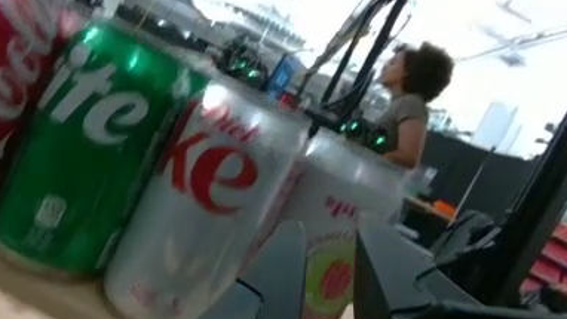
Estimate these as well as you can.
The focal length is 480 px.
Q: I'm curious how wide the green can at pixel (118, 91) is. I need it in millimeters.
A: 57 mm.
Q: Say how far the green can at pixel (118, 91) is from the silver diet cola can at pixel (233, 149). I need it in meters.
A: 0.057 m.
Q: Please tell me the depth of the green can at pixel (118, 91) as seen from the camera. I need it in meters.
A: 0.211 m.
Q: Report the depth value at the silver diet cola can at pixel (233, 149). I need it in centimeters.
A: 20.9 cm.
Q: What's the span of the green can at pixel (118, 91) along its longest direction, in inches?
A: 4.6 in.
